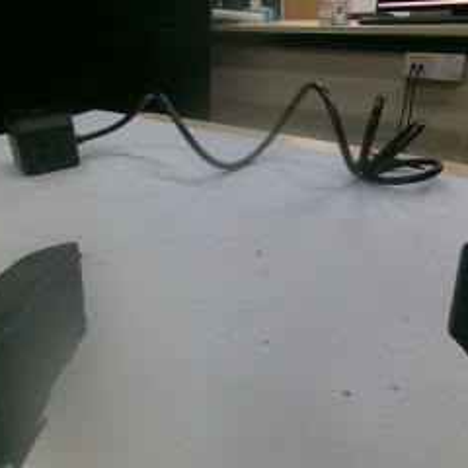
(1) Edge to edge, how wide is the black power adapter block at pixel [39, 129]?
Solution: 6.0 cm.
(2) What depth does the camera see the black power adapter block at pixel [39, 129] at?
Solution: 42.1 cm.
